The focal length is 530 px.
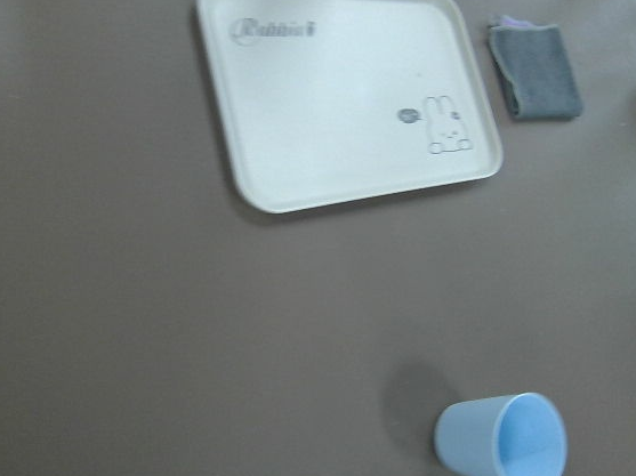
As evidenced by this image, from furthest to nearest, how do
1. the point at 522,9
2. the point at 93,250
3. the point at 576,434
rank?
the point at 522,9 > the point at 576,434 > the point at 93,250

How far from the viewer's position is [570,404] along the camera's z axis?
0.550 meters

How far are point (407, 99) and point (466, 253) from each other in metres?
0.168

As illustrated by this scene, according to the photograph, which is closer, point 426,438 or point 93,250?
point 93,250

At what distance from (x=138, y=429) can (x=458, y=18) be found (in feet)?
1.742

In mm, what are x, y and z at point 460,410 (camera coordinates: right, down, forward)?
(122, 148, 454)

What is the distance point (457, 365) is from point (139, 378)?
284 mm

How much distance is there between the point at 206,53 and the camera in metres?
0.451

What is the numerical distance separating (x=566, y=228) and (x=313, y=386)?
36.9 centimetres

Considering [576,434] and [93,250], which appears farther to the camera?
[576,434]

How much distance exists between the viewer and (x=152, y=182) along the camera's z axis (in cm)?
40.5

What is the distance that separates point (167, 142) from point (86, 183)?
7.0 cm

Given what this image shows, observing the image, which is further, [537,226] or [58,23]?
[537,226]

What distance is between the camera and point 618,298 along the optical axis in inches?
24.63

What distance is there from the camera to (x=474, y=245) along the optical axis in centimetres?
54.1

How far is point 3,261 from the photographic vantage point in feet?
1.138

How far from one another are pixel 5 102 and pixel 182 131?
12.3 cm

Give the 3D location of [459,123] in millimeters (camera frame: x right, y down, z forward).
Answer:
(152, -123, 570)

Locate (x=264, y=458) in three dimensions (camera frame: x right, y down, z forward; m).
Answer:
(-0.040, 0.163, 0.393)

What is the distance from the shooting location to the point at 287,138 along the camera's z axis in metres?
0.467

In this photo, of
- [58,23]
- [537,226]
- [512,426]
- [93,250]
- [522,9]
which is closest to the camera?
[93,250]

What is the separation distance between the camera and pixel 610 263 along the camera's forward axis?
63.5cm

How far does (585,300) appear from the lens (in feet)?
1.960
